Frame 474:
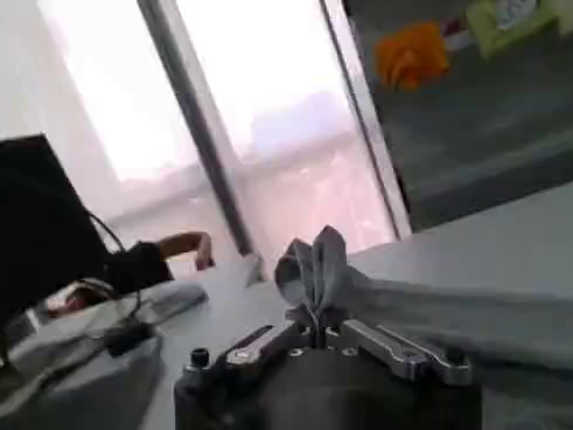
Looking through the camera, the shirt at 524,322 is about 32 centimetres away.
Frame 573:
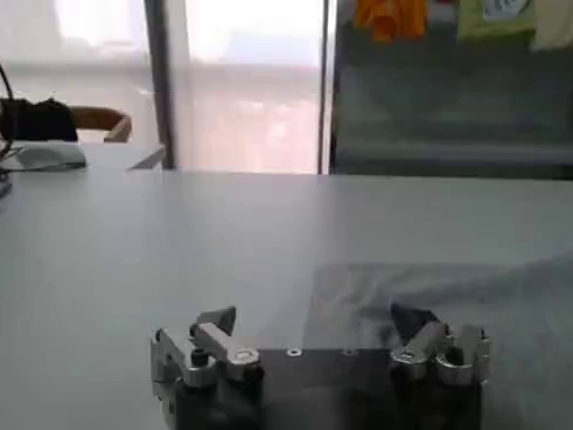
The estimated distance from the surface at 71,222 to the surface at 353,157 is 82 centimetres.
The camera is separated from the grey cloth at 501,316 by 28 centimetres.
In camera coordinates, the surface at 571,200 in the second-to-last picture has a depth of 52 centimetres.
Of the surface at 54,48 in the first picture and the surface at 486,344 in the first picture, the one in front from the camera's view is the surface at 486,344 in the first picture.
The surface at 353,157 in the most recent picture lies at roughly 110 centimetres from the camera.
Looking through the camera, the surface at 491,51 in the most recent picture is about 133 centimetres away.
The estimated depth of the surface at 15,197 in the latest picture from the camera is 49 centimetres.
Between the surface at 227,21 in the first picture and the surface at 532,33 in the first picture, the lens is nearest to the surface at 532,33 in the first picture.
